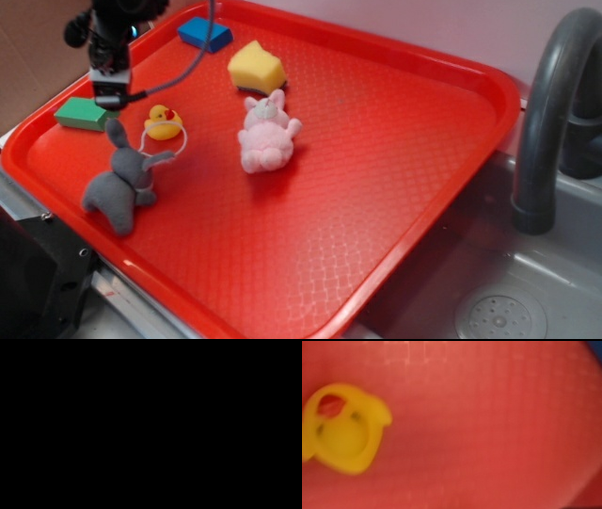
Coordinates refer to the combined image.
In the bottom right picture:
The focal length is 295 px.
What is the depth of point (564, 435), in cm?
15.7
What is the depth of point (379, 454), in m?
0.129
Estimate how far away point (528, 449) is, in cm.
15.3
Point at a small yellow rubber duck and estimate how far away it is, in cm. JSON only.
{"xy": [342, 430], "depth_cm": 10.2}
